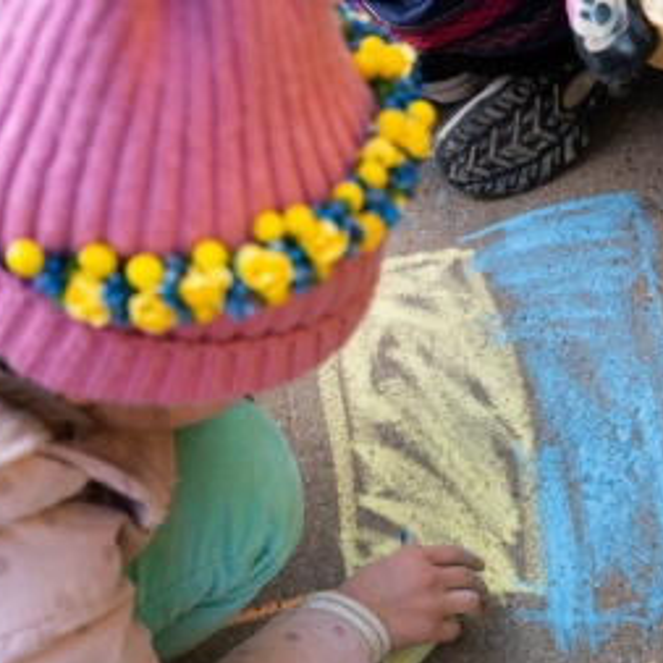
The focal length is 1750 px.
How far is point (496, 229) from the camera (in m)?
1.484
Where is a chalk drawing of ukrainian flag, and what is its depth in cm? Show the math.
Pixel: (530, 420)
Opposite edges: (457, 247), (614, 630)
Size in pixels = sqrt((614 - 457)^2 + (630 - 247)^2) = 414 px
Actual size: about 33.0 cm
Distance = focal length * actual size / size in pixels = 1750 * 33.0 / 414 = 139.5 cm
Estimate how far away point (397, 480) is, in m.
1.383
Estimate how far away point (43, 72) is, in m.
0.852
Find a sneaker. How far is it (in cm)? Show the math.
Pixel: (517, 129)
Opposite edges: (441, 176), (601, 85)
Size in pixels = sqrt((601 - 441)^2 + (176 - 85)^2) = 184 px
Actual size: about 15.7 cm
Distance = focal length * actual size / size in pixels = 1750 * 15.7 / 184 = 149.3 cm
